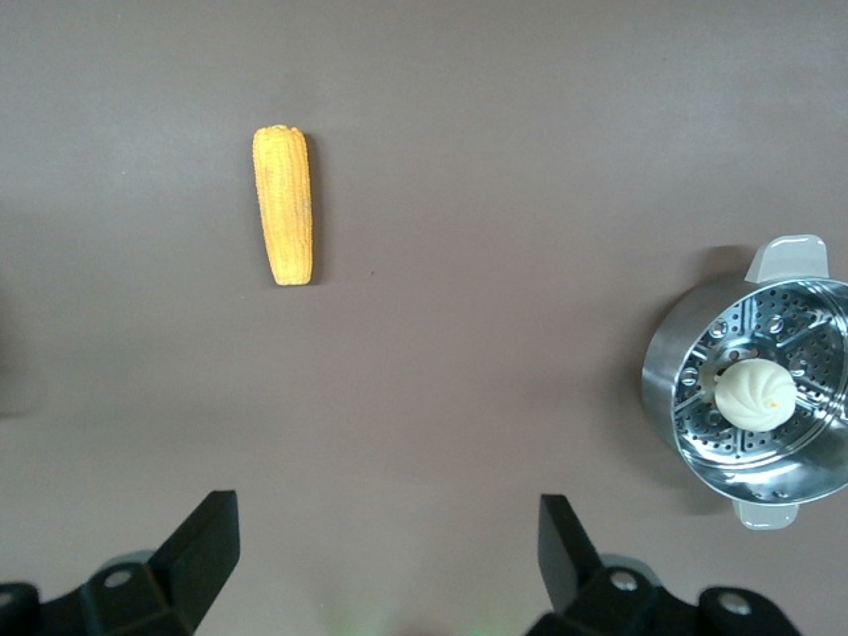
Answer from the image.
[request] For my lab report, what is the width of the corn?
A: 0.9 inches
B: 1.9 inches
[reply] B
